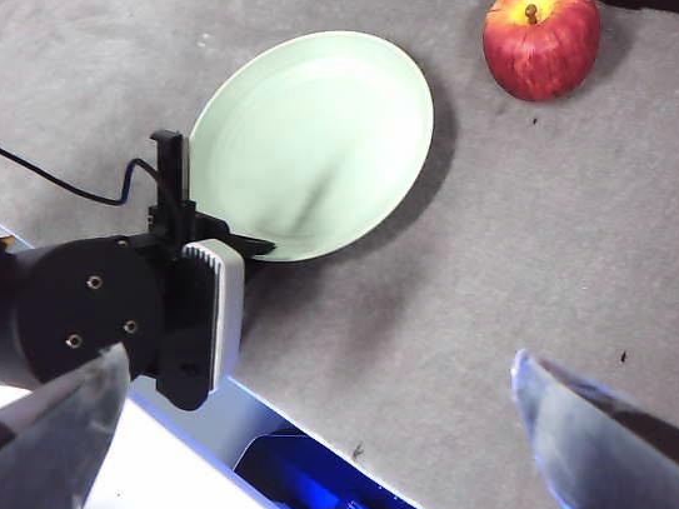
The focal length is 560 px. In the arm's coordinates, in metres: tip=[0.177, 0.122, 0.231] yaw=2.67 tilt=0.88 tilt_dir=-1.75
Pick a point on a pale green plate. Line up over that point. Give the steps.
Pale green plate: at (310, 143)
Going straight down, the gripper lands at: (446, 467)
Error right in the picture ~ -0.086 m
Error up in the picture ~ 0.245 m
Picture right, in the arm's axes = (cos(yaw), sin(yaw)) = (cos(2.67), sin(2.67)) = (-0.891, 0.454)
Picture up, in the arm's axes = (-sin(yaw), cos(yaw)) = (-0.454, -0.891)
Move = error right * picture right + error up * picture up = -0.086 * (-0.891, 0.454) + 0.245 * (-0.454, -0.891) = (-0.035, -0.257) m
New position = tip + move = (0.177, 0.122) + (-0.035, -0.257) = (0.142, -0.135) m
Length of the move = sqrt((-0.035)**2 + (-0.257)**2) = 0.259 m
Already lined up (within 0.02 m)? 0.259 >= 0.02, so no
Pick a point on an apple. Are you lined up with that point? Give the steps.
Apple: at (542, 24)
Going straight down, the gripper lands at: (446, 467)
Error right in the picture ~ 0.086 m
Error up in the picture ~ 0.239 m
Picture right, in the arm's axes = (cos(yaw), sin(yaw)) = (cos(2.67), sin(2.67)) = (-0.891, 0.454)
Picture up, in the arm's axes = (-sin(yaw), cos(yaw)) = (-0.454, -0.891)
Move = error right * picture right + error up * picture up = 0.086 * (-0.891, 0.454) + 0.239 * (-0.454, -0.891) = (-0.185, -0.174) m
New position = tip + move = (0.177, 0.122) + (-0.185, -0.174) = (-0.008, -0.052) m
Length of the move = sqrt((-0.185)**2 + (-0.174)**2) = 0.254 m
Lined up (within 0.02 m)? 0.254 >= 0.02, so no
